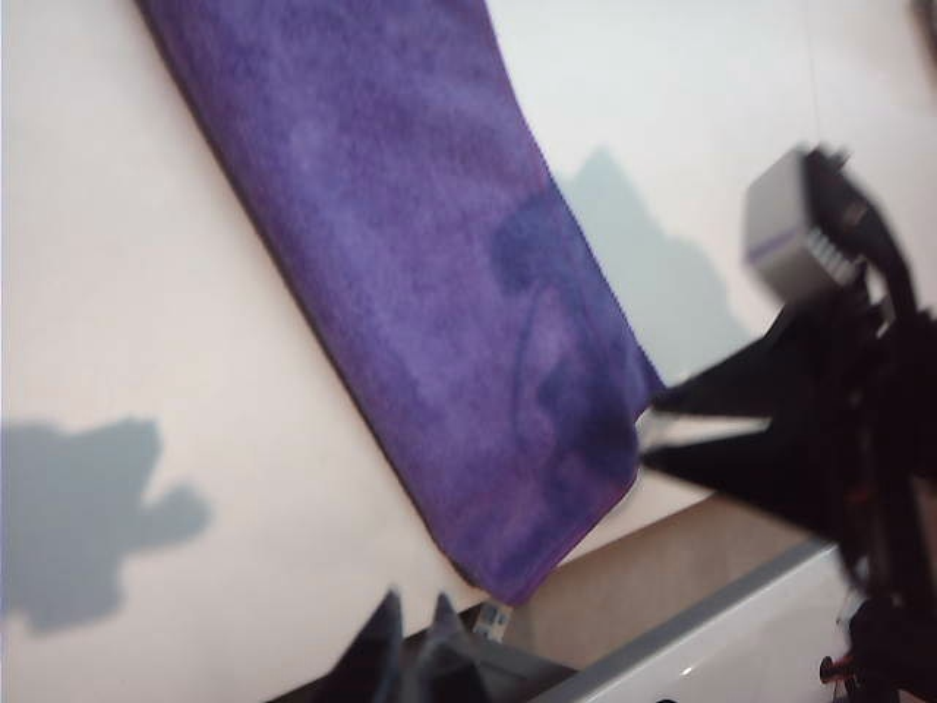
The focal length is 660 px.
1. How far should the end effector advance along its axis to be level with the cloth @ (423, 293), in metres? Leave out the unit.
0.200
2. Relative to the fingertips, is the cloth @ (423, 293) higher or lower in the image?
higher
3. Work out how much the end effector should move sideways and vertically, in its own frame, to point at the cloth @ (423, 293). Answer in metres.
0.018 to the left; 0.038 down
